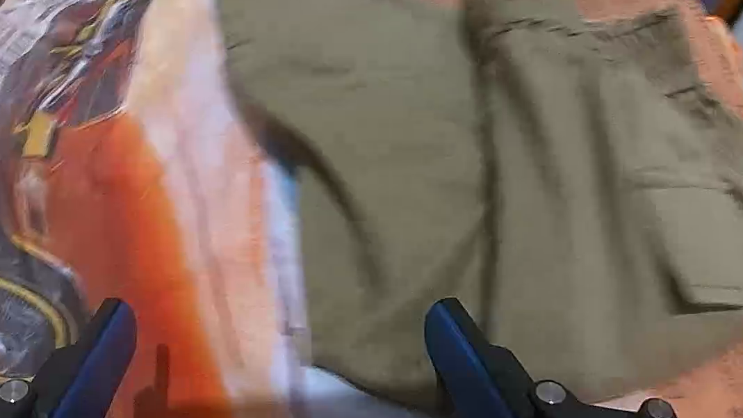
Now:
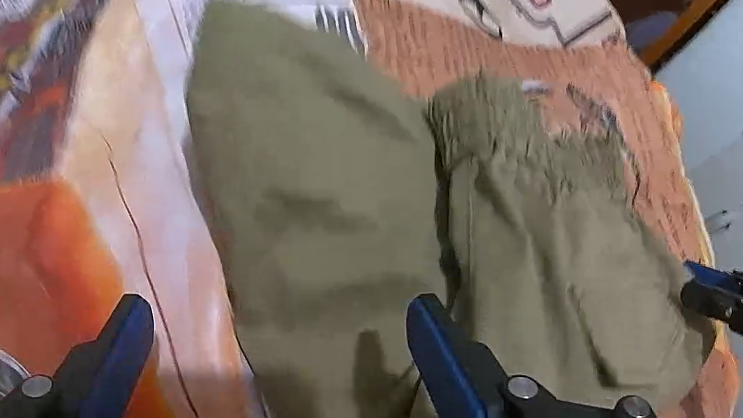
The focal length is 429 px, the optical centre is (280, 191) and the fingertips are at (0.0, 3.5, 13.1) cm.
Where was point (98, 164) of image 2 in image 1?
[155, 95]
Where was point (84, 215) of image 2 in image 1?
[141, 137]
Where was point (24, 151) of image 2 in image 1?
[92, 95]
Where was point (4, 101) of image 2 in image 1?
[77, 64]
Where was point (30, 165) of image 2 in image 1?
[97, 105]
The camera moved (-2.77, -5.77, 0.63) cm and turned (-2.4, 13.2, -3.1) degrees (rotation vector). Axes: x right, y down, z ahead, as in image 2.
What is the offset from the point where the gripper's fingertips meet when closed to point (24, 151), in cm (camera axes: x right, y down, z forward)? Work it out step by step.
In image 1: (92, 95)
Lens distortion: significant, but it mostly cancels in the depth
With the camera's turn undone = (92, 95) rotated by (2.4, -13.2, 3.1) degrees = (-38, 46)
Parallax in y = 46 - 151 = -105 px
Pixels from centre = 46 - 191 = -145 px
Depth = (focal length * move down - pixels from centre * move ahead) / parallax = (429 * (-5.77) - (-145) * 0.63) / (-105) = (-2475.33 - (-91.35)) / (-105) = -2383.98 / (-105) = 22.7 cm
Right of the camera ~ -15.6 cm
Down from the camera ~ -2.4 cm
From the fingertips = (right, down, depth) - fingertips = (-15.6, -2.4, 22.7) - (0.0, 3.5, 13.1) = (-15.6, -5.9, 9.6) cm
Between the fingers? no
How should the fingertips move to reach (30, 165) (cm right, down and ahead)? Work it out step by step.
In image 1: (97, 105)
Lens distortion: significant, but it mostly cancels in the depth
With the camera's turn undone = (97, 105) rotated by (2.4, -13.2, 3.1) degrees = (-31, 58)
Parallax in y = 58 - 165 = -107 px
Pixels from centre = 58 - 191 = -133 px
Depth = (focal length * move down - pixels from centre * move ahead) / parallax = (429 * (-5.77) - (-133) * 0.63) / (-107) = (-2475.33 - (-83.79)) / (-107) = -2391.54 / (-107) = 22.4 cm
Right of the camera ~ -14.9 cm
Down from the camera ~ -1.5 cm
From the fingertips = (right, down, depth) - fingertips = (-14.9, -1.5, 22.4) - (0.0, 3.5, 13.1) = (-14.9, -5.0, 9.3) cm
Between the fingers? no
